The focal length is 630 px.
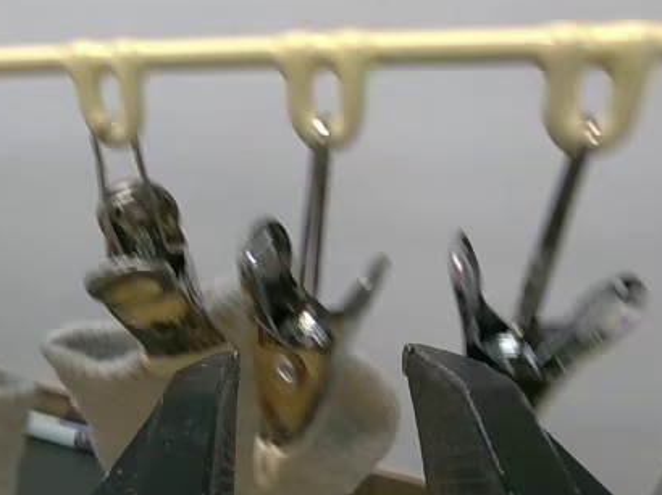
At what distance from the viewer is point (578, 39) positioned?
0.578ft

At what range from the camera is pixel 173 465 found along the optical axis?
0.07 m

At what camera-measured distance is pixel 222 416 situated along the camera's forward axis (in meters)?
0.08

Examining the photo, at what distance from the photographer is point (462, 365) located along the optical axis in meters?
0.09

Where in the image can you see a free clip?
(527,320)

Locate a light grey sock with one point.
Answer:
[344, 436]

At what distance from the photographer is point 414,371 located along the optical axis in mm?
105
